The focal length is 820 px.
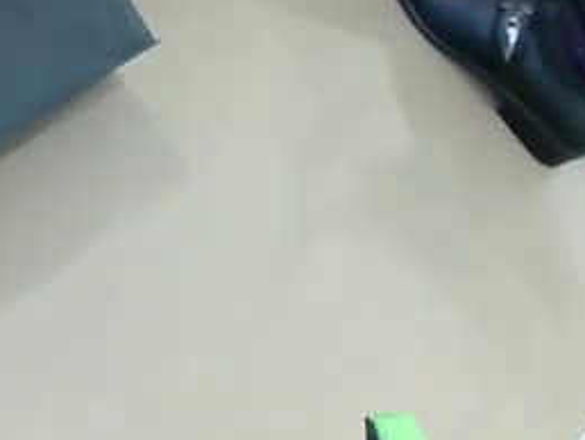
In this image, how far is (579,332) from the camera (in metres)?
0.63

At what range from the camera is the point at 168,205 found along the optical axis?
0.49 meters

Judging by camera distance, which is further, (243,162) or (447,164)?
(447,164)

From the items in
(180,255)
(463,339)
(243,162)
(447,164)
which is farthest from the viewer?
(447,164)

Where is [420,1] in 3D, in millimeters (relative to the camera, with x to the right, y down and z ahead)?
(104, -169, 626)

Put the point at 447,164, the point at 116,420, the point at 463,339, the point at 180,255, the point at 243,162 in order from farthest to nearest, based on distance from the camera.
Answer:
the point at 447,164
the point at 463,339
the point at 243,162
the point at 180,255
the point at 116,420

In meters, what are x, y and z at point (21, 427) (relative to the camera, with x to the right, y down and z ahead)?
(-0.139, 0.109, 0.405)

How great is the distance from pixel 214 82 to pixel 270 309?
153 mm

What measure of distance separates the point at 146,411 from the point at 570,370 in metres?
0.34

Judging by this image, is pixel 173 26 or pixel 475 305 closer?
pixel 173 26

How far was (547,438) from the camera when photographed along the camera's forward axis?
576 mm

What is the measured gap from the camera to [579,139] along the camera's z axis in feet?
2.01

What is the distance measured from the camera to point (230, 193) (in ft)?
1.68

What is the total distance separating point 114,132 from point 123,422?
173 millimetres

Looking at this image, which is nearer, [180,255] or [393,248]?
[180,255]

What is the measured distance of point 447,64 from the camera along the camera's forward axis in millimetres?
648

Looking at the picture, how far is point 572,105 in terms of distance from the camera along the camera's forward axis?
0.60 meters

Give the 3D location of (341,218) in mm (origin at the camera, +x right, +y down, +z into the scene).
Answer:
(33, -1, 547)

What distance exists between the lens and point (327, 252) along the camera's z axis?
20.99 inches

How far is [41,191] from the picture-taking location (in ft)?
1.49

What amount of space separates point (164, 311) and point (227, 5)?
0.741 feet

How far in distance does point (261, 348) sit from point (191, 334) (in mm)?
46

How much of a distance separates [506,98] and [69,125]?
340 millimetres
